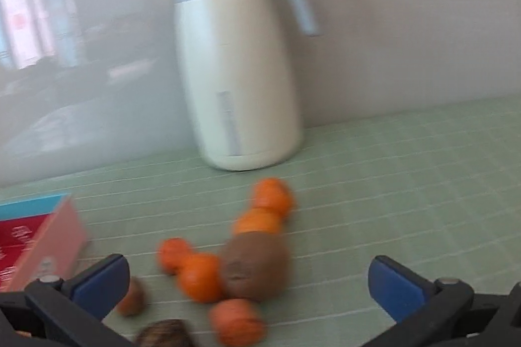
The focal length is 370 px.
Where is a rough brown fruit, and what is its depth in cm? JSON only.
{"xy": [254, 260], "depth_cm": 22.7}
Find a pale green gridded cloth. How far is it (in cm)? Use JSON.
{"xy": [500, 193], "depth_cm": 29.7}
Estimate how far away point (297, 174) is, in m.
0.41
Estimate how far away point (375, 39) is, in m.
0.49
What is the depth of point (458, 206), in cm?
29.8
